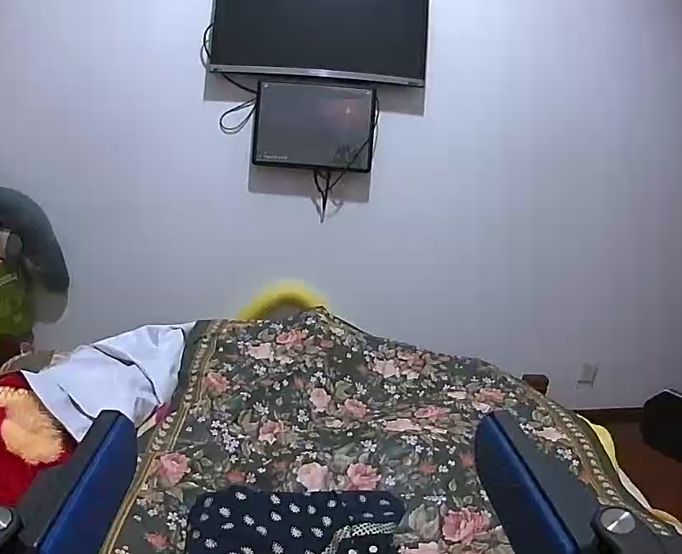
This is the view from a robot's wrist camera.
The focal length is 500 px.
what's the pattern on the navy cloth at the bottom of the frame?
small white dot-like motifs

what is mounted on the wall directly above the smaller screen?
a larger dark TV

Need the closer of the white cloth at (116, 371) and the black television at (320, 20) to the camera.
The white cloth

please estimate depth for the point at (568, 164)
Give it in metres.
1.77 m

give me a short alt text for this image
Gripper view of a bed facing wall-mounted screens

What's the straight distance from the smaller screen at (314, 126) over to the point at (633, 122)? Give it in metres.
1.31 m

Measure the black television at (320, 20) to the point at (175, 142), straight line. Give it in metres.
0.66 m

